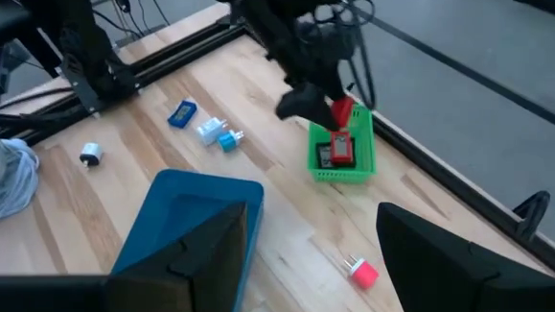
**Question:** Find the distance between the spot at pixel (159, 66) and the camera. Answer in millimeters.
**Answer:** About 759 millimeters from the camera.

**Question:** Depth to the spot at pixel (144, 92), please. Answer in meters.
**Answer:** 0.730 meters, roughly.

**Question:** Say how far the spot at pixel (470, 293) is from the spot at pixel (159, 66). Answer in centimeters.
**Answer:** Estimated: 80.7 centimeters.

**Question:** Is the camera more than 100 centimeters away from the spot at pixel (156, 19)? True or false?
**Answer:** True.

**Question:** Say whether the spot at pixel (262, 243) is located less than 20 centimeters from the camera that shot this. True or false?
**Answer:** False.

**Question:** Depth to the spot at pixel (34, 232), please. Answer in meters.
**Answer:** Approximately 0.547 meters.

